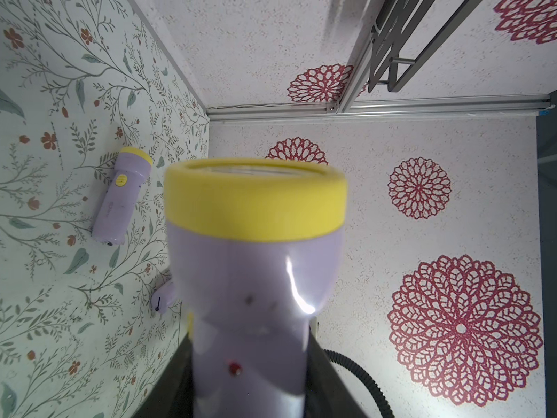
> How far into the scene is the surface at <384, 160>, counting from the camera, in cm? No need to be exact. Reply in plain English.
73 cm or so.
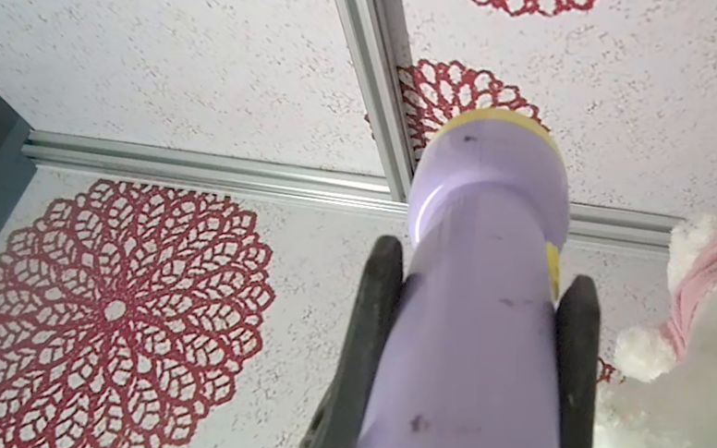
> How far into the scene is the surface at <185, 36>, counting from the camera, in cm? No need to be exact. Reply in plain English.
70 cm or so.
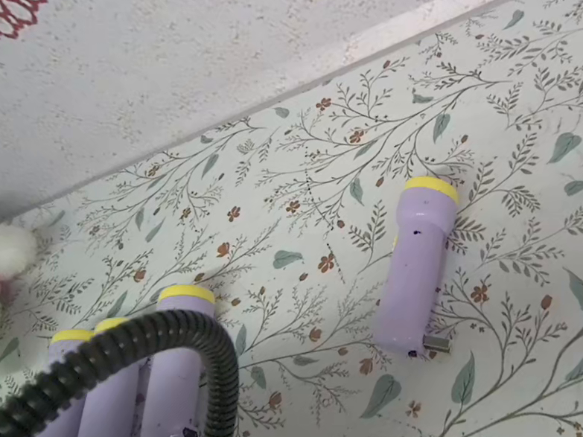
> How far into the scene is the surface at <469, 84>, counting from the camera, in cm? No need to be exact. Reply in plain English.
45 cm or so.
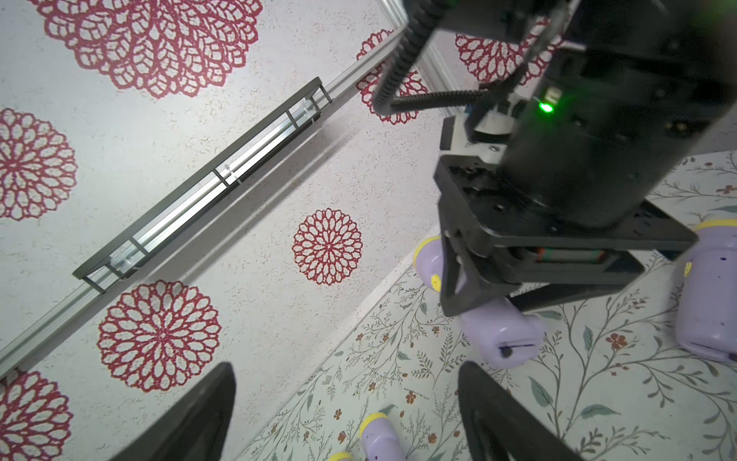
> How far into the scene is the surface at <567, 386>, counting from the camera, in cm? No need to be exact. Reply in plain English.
26 cm or so.
